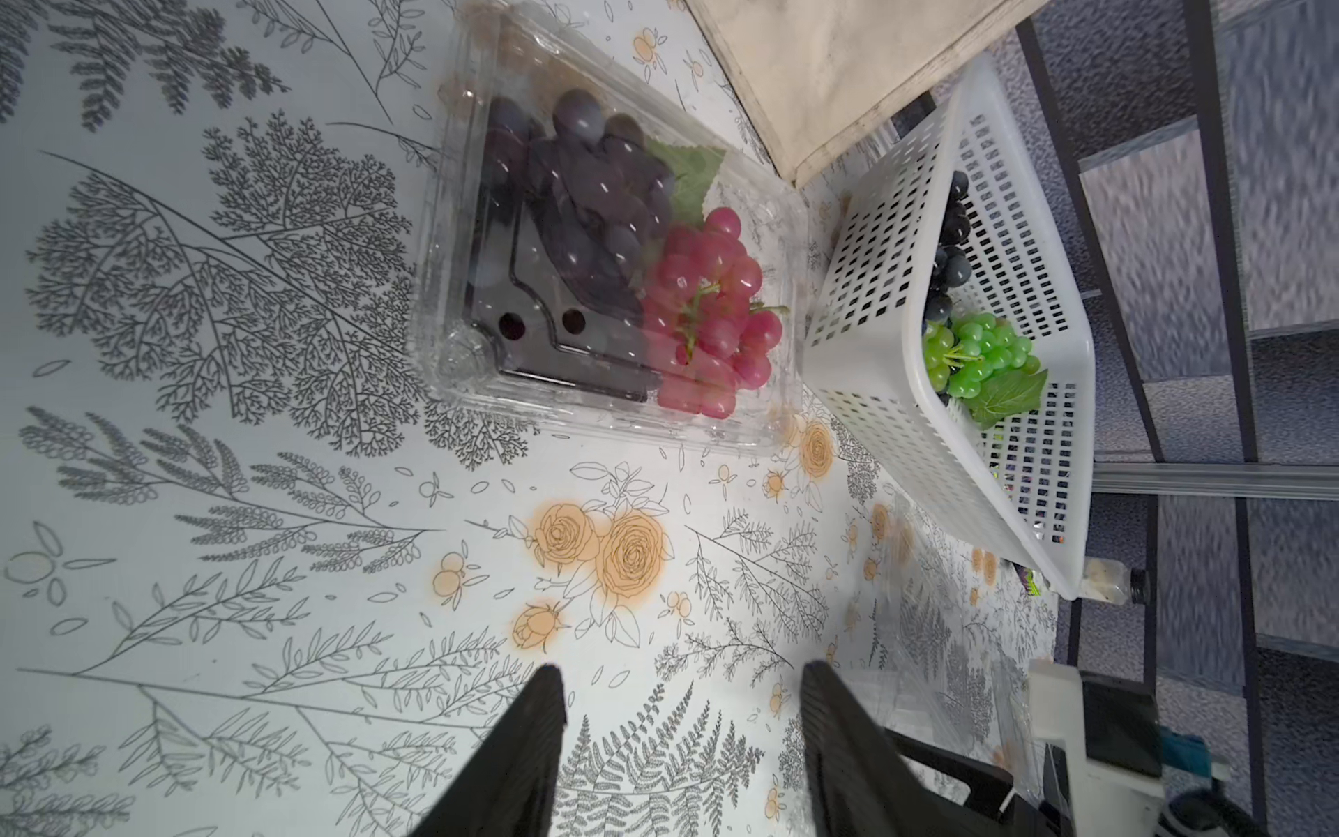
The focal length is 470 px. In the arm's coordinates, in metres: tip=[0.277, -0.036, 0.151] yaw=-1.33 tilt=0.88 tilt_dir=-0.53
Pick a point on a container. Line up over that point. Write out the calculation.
Container: at (537, 338)
Going straight down, the gripper lands at: (471, 575)
Offset right in the image ≈ 0.000 m
Offset up in the image ≈ 0.082 m
Image right, in the arm's axes = (cos(yaw), sin(yaw)) = (cos(-1.33), sin(-1.33)) = (0.238, -0.971)
Image up, in the arm's axes = (-sin(yaw), cos(yaw)) = (0.971, 0.238)
Move = offset right · image right + offset up · image up = 0.000 · (0.238, -0.971) + 0.082 · (0.971, 0.238) = (0.080, 0.020) m
Goal = tip + move = (0.277, -0.036) + (0.080, 0.020) = (0.357, -0.016) m
Distance to move = √(0.080² + 0.020²) = 0.082 m
Already lined up (within 0.02 m)? 0.082 ≥ 0.02, so no
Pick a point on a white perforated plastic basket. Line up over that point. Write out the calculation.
White perforated plastic basket: at (1001, 507)
Going straight down, the gripper lands at: (471, 575)
Offset right in the image ≈ 0.287 m
Offset up in the image ≈ 0.018 m
Image right, in the arm's axes = (cos(yaw), sin(yaw)) = (cos(-1.33), sin(-1.33)) = (0.238, -0.971)
Image up, in the arm's axes = (-sin(yaw), cos(yaw)) = (0.971, 0.238)
Move = offset right · image right + offset up · image up = 0.287 · (0.238, -0.971) + 0.018 · (0.971, 0.238) = (0.086, -0.274) m
Goal = tip + move = (0.277, -0.036) + (0.086, -0.274) = (0.363, -0.310) m
Distance to move = √(0.086² + (-0.274)²) = 0.287 m
Already lined up (within 0.02 m)? 0.287 ≥ 0.02, so no
